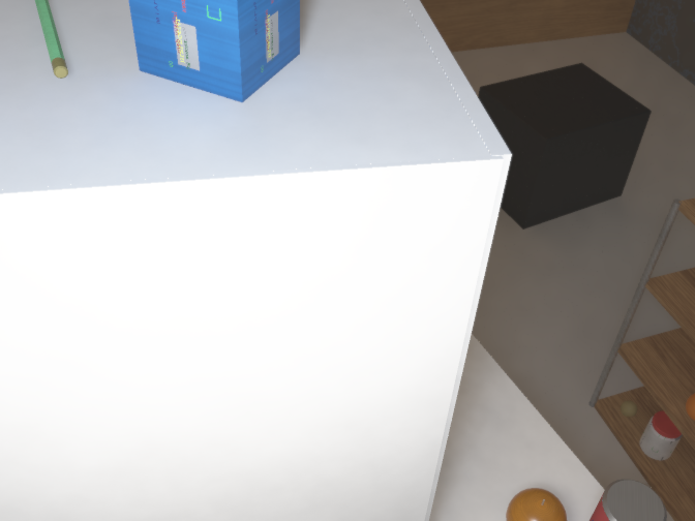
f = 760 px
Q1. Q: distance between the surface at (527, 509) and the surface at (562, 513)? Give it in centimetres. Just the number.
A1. 4.3

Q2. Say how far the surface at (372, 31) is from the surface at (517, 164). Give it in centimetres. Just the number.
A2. 217.4

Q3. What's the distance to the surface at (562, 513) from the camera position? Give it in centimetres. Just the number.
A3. 90.5

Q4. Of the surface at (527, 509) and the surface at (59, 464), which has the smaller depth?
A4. surface at (59, 464)

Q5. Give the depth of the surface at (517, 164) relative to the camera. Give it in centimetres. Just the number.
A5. 264.3

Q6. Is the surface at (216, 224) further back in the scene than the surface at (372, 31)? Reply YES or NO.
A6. NO

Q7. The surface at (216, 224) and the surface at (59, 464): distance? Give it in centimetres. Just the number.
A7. 24.1

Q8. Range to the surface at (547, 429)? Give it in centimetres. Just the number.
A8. 106.7

